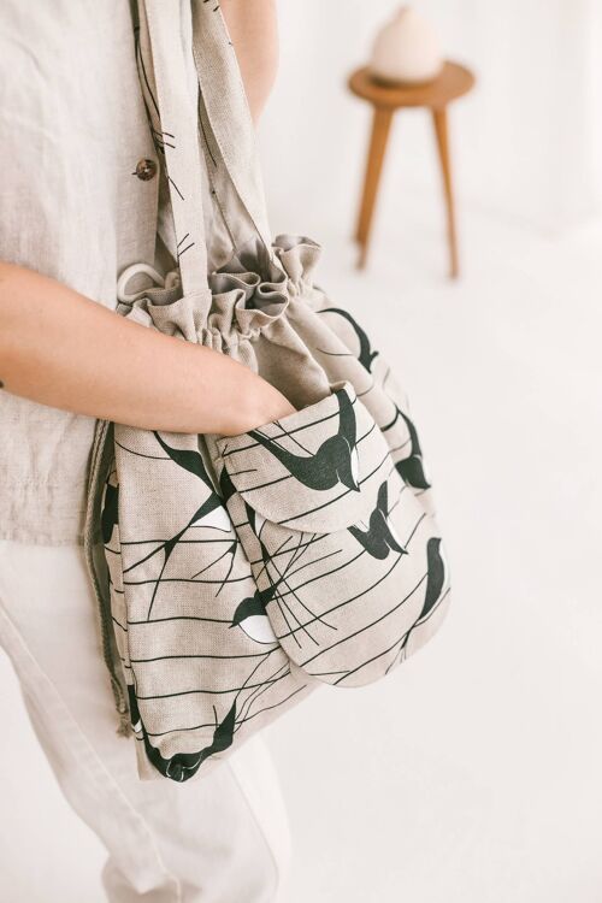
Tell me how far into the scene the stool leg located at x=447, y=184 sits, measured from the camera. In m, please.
About 3.346 m.
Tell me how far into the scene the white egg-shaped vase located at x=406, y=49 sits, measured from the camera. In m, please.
About 3.163 m.
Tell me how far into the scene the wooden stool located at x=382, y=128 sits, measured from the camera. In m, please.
About 3.274 m.
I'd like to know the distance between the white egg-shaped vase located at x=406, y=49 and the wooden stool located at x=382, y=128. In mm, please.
About 186 mm.
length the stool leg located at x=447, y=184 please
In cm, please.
About 36.9 cm.
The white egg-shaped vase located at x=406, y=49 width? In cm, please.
About 15.6 cm.
